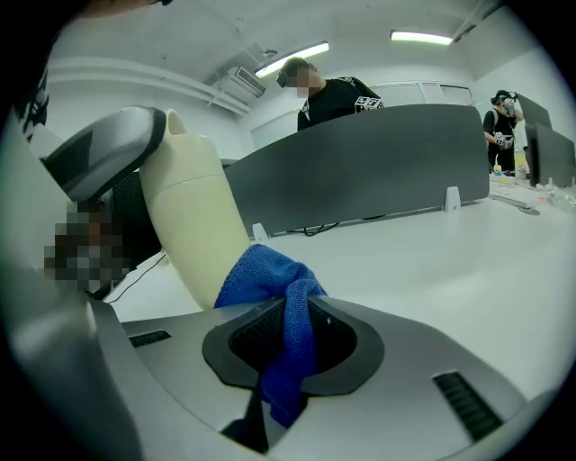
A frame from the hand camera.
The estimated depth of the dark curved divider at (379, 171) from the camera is 26.5 cm.
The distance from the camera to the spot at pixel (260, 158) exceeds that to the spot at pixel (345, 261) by 11.1 cm.
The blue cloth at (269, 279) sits 10.6 cm from the camera.
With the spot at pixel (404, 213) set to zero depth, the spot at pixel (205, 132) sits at 140.4 cm.
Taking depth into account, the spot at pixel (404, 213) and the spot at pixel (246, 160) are 45.7 cm apart.
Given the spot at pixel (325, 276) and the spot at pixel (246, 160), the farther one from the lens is the spot at pixel (246, 160).
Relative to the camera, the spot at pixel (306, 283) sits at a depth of 10.2 cm.
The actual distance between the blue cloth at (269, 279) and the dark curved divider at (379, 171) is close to 31.5 cm.
